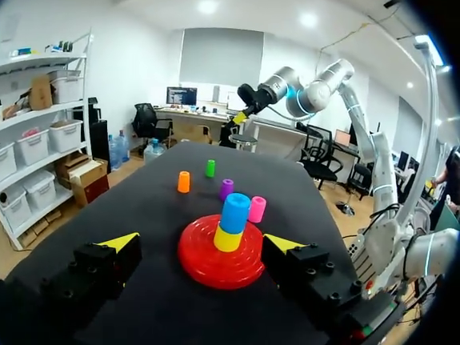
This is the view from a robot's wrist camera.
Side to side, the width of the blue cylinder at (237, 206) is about 3.9 centimeters.
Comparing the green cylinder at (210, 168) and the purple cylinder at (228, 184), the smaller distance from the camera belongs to the purple cylinder.
